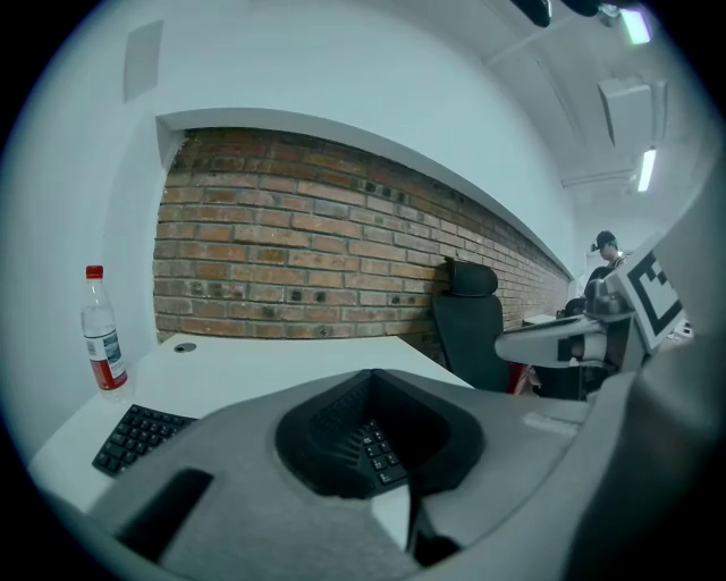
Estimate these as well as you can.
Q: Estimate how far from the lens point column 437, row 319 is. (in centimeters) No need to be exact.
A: 55 centimetres
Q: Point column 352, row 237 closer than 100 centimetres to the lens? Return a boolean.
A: true
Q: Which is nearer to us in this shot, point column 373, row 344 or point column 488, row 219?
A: point column 373, row 344
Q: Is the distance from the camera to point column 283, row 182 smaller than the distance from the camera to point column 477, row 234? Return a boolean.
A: true
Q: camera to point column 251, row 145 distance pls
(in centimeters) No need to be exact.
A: 40 centimetres
